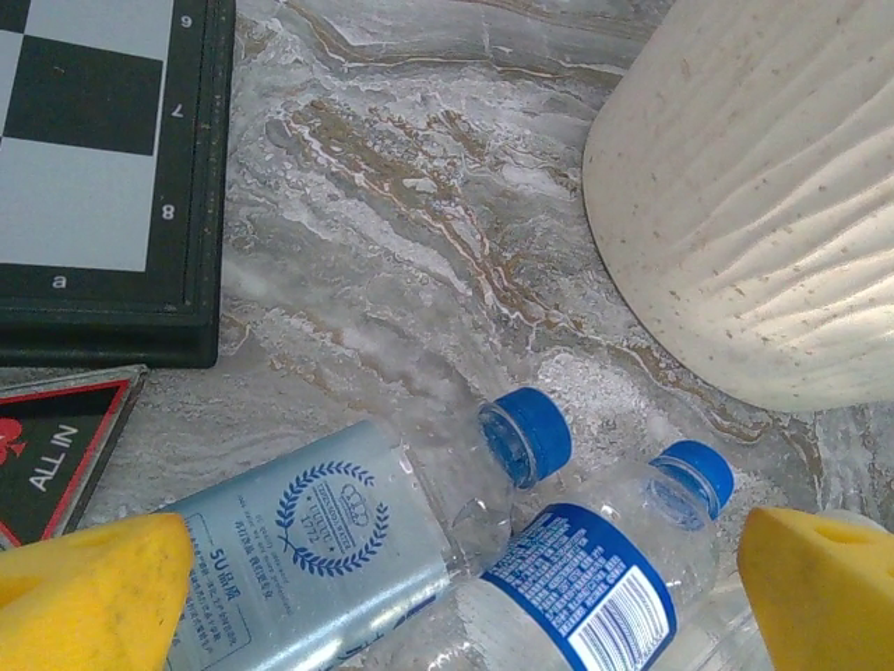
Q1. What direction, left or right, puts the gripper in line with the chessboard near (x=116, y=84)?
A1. Confirmed: left.

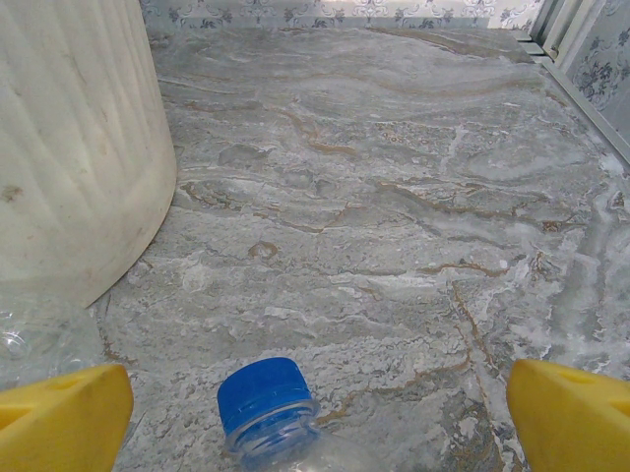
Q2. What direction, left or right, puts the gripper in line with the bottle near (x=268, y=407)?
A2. Confirmed: left.

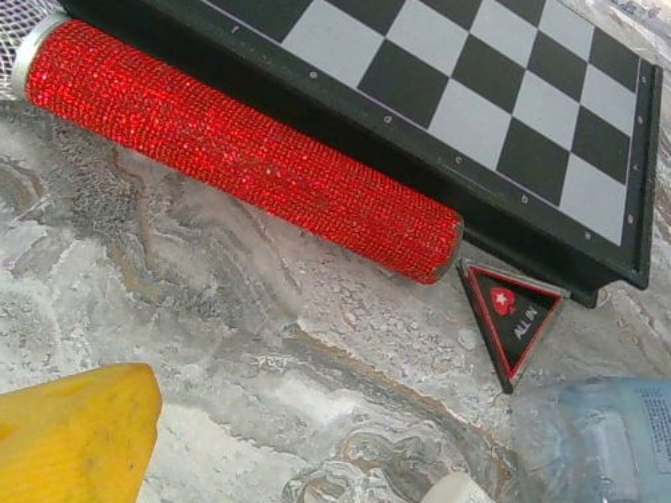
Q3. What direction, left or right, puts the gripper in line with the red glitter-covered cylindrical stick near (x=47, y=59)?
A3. Confirmed: left.

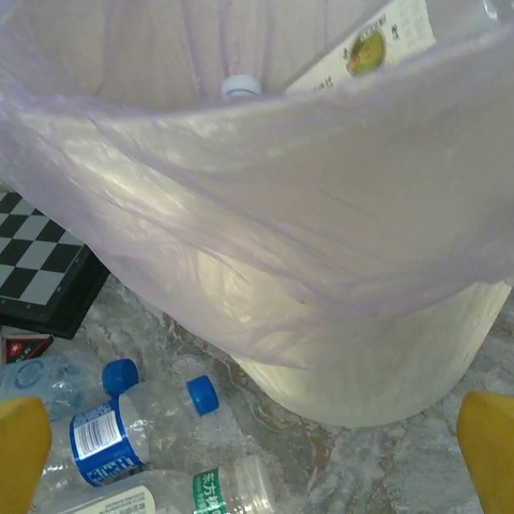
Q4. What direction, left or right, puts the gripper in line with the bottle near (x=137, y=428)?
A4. Confirmed: left.

